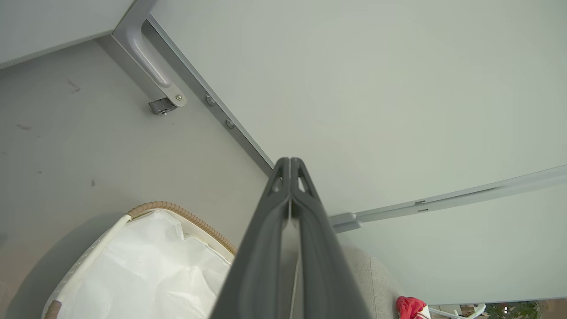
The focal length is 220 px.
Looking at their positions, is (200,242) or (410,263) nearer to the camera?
(200,242)

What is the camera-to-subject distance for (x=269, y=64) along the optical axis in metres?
0.561

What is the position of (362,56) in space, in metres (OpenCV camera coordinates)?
(0.185, -0.223, 0.503)

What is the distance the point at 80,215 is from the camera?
1.200 feet

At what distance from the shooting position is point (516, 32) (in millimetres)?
401

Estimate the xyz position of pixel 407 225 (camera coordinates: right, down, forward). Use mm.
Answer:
(506, 301, 864)

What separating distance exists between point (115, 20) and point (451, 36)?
684mm

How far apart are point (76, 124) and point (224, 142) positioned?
383mm

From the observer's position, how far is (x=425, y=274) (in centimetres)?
108.3

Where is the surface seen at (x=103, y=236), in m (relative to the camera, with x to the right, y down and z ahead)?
(-0.220, 0.104, 0.254)

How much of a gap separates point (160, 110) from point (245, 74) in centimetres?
23.5

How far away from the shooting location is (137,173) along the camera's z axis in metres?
0.469

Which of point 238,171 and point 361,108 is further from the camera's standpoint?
point 238,171

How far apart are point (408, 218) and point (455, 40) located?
2.154ft

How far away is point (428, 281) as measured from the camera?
1115 millimetres

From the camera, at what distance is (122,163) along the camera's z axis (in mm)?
449

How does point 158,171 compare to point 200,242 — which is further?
point 158,171

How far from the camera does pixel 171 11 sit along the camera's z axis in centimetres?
52.0

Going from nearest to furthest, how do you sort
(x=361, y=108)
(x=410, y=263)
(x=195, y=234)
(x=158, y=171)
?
(x=195, y=234)
(x=158, y=171)
(x=361, y=108)
(x=410, y=263)

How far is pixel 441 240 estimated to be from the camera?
88.0 centimetres

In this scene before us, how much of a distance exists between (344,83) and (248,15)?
282 mm

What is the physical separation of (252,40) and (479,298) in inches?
68.52

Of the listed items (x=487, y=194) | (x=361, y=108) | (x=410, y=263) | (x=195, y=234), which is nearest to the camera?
(x=195, y=234)
